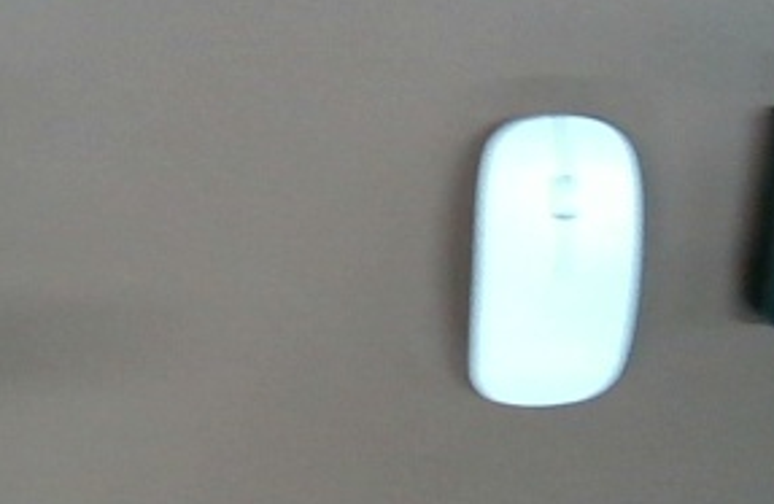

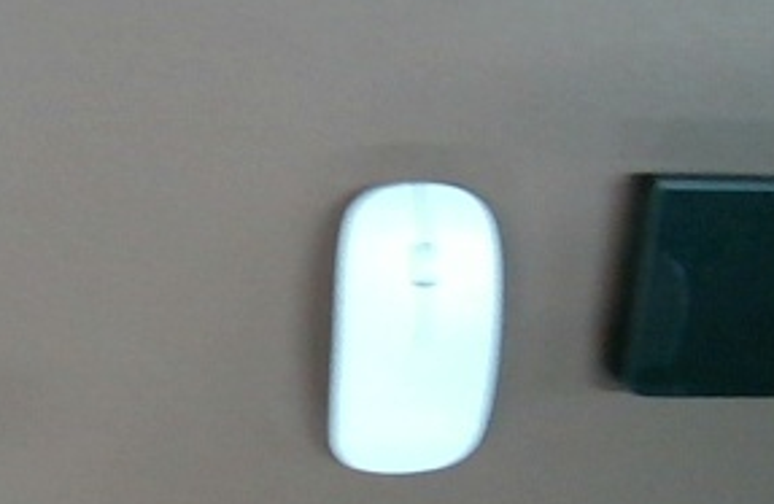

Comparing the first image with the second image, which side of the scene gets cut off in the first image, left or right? right
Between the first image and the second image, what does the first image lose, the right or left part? right
